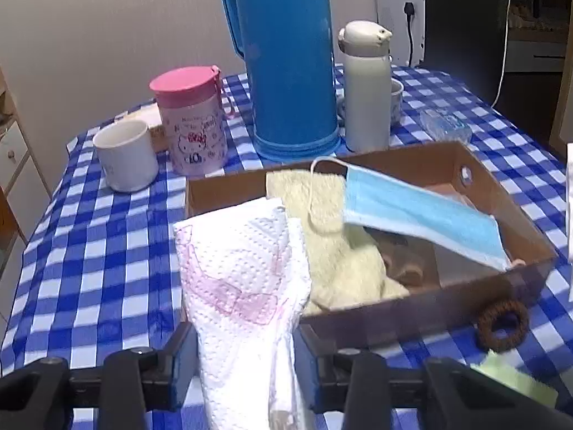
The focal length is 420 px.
Input: Relative to the blue face mask, is the white mug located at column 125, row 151 on the left or the right in the image?
Output: left
Input: Looking at this image, is the white mug narrow enough for a gripper whose fingers open to 0.11m? (yes/no)
Output: yes
Input: Toward the white mug: must the cardboard box located at column 440, row 166 shift left or right in the frame?
Output: left
